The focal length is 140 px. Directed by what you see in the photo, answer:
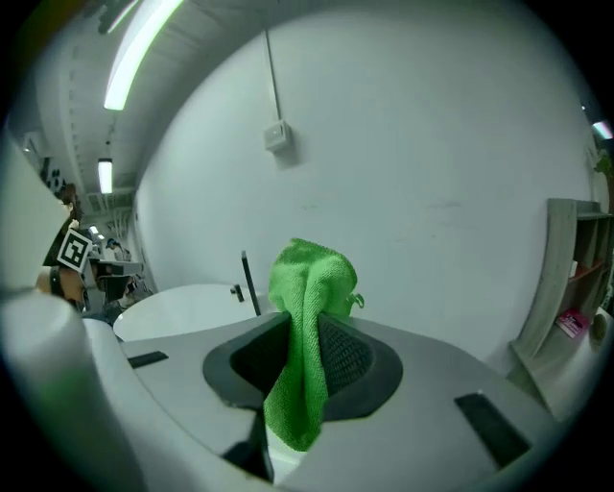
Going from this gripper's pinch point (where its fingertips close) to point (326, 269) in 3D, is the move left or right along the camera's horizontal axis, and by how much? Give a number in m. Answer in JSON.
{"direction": "right", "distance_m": 0.023}

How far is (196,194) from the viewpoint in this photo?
0.773 meters

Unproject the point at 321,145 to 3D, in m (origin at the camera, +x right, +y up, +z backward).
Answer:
(0.048, 0.332, -0.431)

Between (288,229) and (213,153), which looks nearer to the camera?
(288,229)

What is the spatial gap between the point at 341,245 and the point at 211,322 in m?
0.500

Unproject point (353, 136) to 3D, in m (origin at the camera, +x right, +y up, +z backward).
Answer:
(0.146, 0.340, -0.386)

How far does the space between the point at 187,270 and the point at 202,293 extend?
66.8 cm

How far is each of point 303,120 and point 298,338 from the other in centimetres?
61.6

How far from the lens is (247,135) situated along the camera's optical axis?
1.750 feet

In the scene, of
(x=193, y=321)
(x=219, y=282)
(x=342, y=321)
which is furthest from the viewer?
(x=219, y=282)

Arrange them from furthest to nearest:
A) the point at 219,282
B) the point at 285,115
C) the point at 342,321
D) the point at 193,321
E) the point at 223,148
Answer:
the point at 219,282, the point at 223,148, the point at 285,115, the point at 193,321, the point at 342,321

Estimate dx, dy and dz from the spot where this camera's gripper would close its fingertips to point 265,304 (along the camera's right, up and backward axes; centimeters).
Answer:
(-14.0, -15.5, -36.7)

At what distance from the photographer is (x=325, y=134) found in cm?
41.6

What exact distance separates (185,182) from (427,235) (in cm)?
138.0

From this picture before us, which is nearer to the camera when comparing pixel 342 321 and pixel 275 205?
pixel 342 321

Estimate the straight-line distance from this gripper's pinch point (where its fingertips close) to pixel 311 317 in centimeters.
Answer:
1.1

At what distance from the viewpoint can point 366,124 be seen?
0.361 meters

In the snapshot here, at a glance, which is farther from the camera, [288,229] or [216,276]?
[216,276]

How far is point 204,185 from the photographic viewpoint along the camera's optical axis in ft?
2.360

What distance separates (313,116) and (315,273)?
56.0 cm

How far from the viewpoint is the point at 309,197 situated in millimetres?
489

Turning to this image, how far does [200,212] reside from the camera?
2.566ft

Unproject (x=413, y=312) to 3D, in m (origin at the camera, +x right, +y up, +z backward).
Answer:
(0.375, -0.240, -0.415)

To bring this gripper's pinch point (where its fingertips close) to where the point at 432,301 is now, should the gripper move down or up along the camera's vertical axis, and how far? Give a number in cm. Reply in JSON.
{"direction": "down", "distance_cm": 14.0}

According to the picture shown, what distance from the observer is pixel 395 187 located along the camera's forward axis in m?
0.376

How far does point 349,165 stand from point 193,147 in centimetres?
103.9

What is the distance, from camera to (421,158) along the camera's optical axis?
32.3cm
